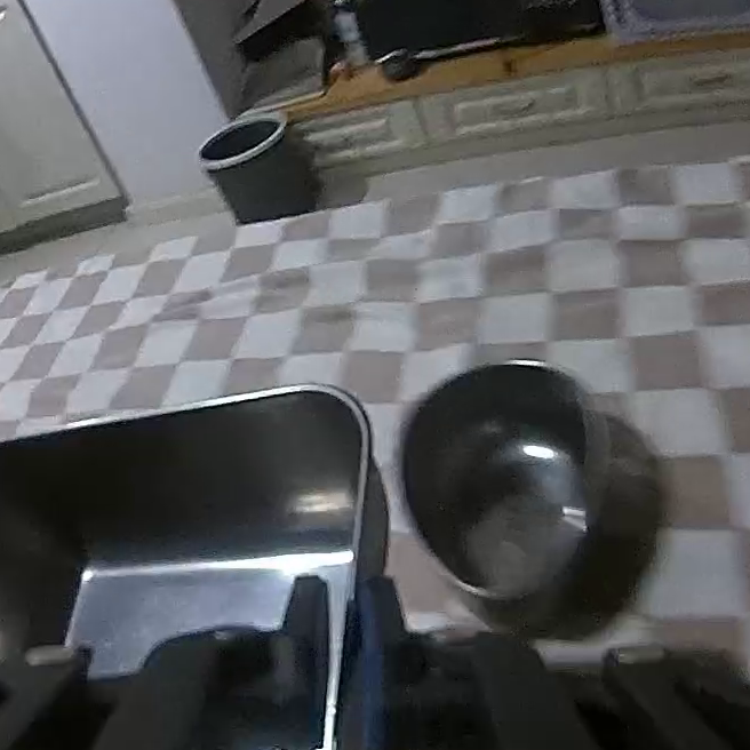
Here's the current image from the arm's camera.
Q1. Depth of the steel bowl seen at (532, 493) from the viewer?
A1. About 35.3cm from the camera.

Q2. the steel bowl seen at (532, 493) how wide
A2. It's about 11.3cm across.

